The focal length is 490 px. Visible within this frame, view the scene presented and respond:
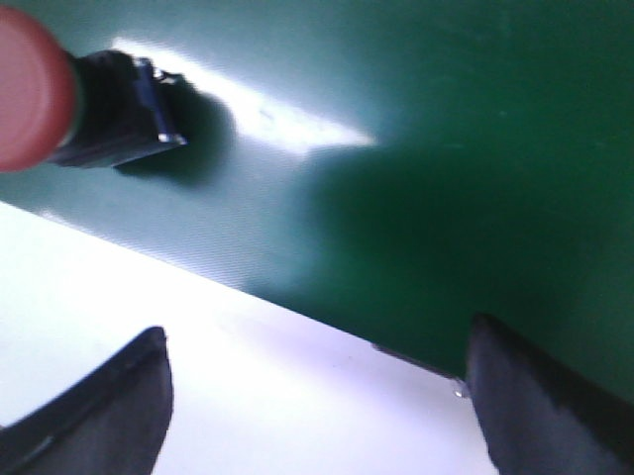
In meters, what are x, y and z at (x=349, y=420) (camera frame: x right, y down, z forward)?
(0.019, 0.105, 0.265)

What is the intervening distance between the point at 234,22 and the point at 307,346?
6.49 inches

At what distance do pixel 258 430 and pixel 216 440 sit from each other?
2.5cm

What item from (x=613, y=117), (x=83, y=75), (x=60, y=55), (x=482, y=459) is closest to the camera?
(x=60, y=55)

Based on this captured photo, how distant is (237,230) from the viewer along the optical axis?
0.19 metres

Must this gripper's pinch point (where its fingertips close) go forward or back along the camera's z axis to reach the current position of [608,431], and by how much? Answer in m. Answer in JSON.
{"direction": "back", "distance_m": 0.049}

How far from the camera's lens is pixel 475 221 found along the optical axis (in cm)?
17.8

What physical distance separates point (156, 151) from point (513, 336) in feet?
0.42

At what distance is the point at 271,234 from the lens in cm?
18.6

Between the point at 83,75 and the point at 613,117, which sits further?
the point at 613,117

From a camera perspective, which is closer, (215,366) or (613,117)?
(613,117)

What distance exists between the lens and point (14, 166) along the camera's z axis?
116 millimetres

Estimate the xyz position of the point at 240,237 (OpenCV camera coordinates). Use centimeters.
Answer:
(-2.8, 0.4, 18.7)

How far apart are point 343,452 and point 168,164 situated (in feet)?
0.60

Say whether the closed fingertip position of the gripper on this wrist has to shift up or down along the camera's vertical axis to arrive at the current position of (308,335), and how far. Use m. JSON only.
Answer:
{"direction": "down", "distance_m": 0.027}

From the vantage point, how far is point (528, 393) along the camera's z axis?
86 millimetres

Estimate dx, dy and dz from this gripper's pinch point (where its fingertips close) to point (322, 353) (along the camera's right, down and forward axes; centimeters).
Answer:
(0.1, 3.7, 14.6)

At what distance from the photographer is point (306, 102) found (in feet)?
0.59

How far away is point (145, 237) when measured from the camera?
0.19 meters

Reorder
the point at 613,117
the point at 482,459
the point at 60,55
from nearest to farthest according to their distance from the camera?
the point at 60,55 → the point at 613,117 → the point at 482,459

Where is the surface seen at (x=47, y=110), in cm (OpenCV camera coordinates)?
(-6.1, -2.6, 11.2)

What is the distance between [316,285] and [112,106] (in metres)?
0.09

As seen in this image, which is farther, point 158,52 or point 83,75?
point 158,52

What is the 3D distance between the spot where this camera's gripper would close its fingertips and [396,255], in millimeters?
75

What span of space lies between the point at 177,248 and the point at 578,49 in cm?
16.1

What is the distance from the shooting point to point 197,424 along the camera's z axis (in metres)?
0.27

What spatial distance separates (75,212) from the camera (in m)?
0.19
